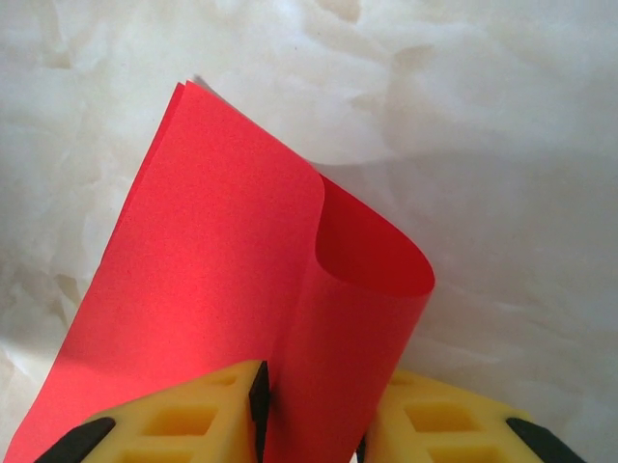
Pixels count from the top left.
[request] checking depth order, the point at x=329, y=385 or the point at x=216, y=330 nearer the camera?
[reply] the point at x=329, y=385
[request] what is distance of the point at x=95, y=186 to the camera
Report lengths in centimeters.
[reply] around 11.4 cm
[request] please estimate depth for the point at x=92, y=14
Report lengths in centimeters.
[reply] around 10.7 cm
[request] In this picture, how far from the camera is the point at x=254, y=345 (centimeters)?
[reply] around 9.9 cm
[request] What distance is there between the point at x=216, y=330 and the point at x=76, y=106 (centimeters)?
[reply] around 7.9 cm
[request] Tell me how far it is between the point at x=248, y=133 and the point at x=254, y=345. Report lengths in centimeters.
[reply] around 5.5 cm
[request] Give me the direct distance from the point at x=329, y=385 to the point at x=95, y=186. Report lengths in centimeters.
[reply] around 9.2 cm
